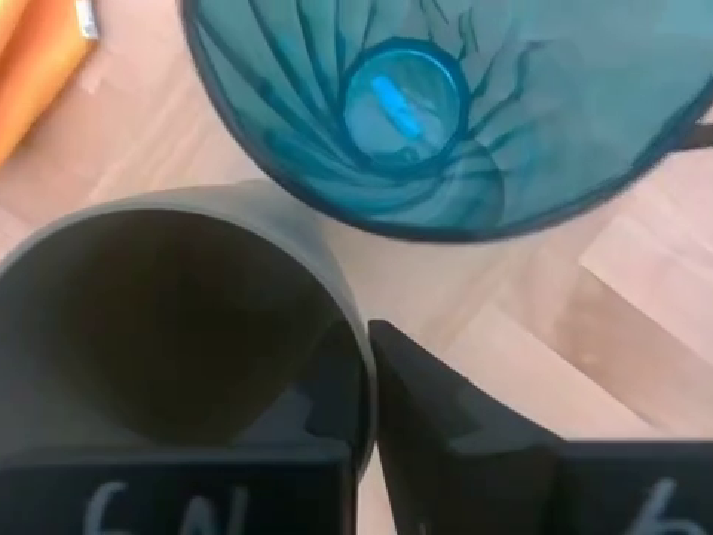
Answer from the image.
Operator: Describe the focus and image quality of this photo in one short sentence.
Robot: The image is somewhat soft and blurry, with little fine detail.
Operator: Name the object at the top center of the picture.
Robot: a translucent teal cup
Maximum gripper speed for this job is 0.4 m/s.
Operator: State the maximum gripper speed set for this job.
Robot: 0.4 m/s
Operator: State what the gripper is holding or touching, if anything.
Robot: a grey cup
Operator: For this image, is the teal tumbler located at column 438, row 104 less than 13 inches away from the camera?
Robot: Yep
